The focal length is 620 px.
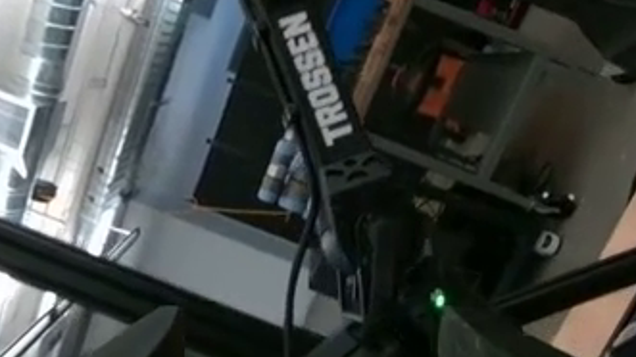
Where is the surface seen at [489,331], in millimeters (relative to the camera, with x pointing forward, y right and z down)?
(93, 25, 23)

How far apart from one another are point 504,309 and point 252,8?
0.29 m

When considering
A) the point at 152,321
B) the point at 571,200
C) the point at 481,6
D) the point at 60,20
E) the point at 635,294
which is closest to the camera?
the point at 152,321

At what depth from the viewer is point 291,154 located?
250.1 centimetres

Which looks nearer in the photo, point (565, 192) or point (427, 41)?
point (565, 192)

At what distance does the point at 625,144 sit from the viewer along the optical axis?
7.728 ft

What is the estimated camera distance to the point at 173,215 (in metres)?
5.07

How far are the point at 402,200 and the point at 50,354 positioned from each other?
4.97m

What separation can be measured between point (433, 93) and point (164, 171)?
2408 mm

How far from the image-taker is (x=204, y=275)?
508.1 cm

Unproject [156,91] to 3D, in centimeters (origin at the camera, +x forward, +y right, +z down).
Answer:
(490.5, -129.3, -69.2)

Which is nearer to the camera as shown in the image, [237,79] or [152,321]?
[152,321]

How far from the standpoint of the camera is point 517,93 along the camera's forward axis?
8.589 feet

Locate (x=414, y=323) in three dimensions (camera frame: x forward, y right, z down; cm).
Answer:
(39.7, 6.0, 9.2)

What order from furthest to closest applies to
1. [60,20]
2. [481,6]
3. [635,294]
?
[481,6]
[60,20]
[635,294]

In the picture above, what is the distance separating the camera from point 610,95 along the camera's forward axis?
262.2cm

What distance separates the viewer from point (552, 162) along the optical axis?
2.88m

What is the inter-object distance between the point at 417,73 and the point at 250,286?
7.741 feet

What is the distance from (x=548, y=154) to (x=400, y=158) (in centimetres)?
78.4

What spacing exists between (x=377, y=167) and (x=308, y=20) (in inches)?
4.47

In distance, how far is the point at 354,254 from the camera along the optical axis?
395mm

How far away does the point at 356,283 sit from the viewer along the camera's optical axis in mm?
398

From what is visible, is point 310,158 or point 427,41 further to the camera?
point 427,41
